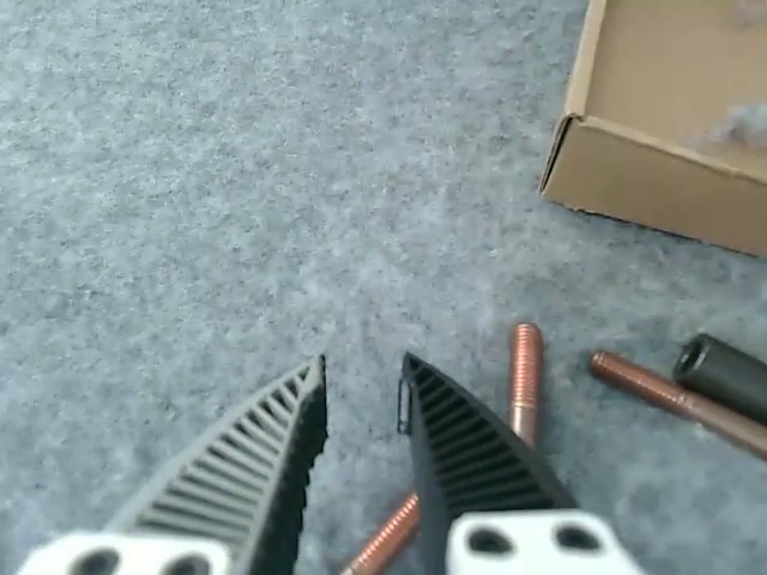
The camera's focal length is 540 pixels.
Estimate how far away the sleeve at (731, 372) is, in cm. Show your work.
Physical size ≈ 1.6 cm
Opposite edges: (717, 402), (742, 351)
Size in the image = √((742 - 717)² + (402 - 351)²) = 57 px
Depth = focal length × physical size / size in the image = 540 × 1.6 / 57 = 15.2 cm
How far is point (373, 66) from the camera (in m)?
0.224
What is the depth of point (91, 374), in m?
0.177
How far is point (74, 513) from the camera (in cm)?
16.4
